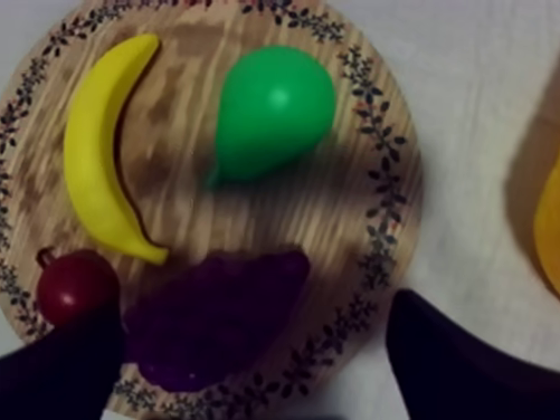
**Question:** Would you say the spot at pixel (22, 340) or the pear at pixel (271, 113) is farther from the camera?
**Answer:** spot at pixel (22, 340)

